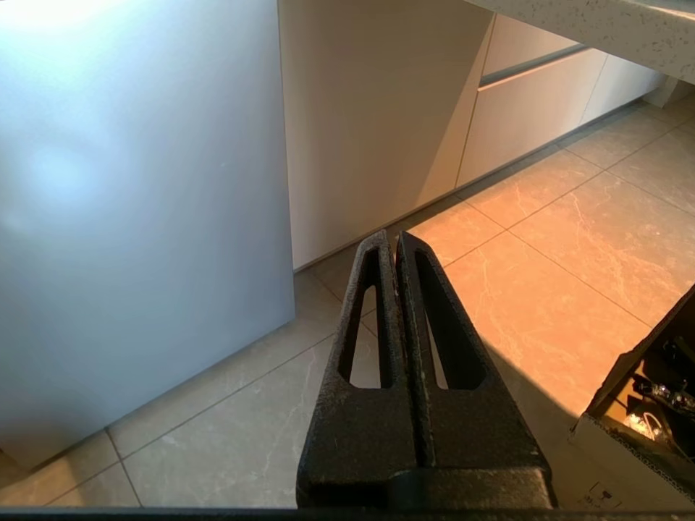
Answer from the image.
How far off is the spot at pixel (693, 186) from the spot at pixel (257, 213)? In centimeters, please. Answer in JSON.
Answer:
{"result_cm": 162.4}
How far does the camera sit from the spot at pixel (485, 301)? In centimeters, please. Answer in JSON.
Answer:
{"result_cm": 124.3}
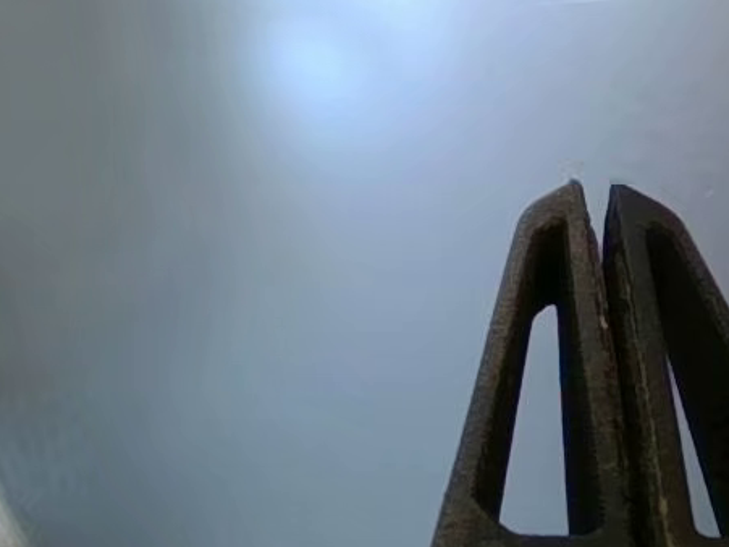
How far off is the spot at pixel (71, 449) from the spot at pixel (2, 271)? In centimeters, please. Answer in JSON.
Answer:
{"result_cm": 16.4}
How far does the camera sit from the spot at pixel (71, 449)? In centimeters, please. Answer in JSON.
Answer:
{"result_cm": 73.2}
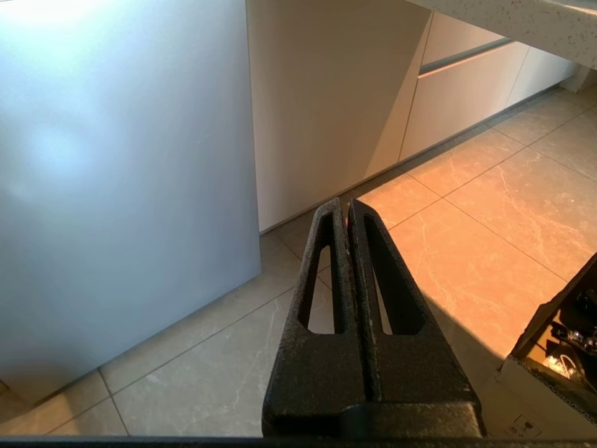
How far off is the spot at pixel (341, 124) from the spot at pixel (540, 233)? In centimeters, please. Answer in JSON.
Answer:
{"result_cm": 78.1}
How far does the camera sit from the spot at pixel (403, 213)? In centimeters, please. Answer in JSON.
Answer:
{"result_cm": 138.8}
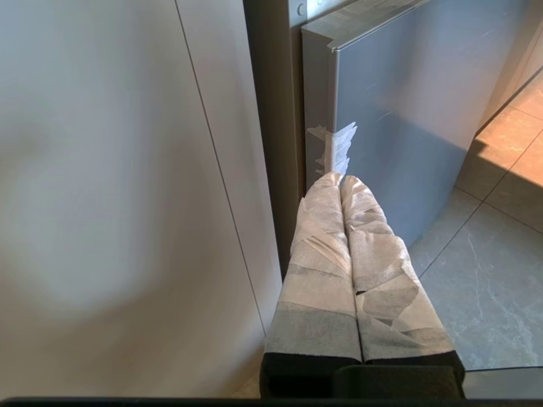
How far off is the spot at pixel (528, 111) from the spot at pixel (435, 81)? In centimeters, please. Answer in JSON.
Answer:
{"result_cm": 129.2}
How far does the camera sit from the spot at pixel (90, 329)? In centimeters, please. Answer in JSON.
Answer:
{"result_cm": 41.0}
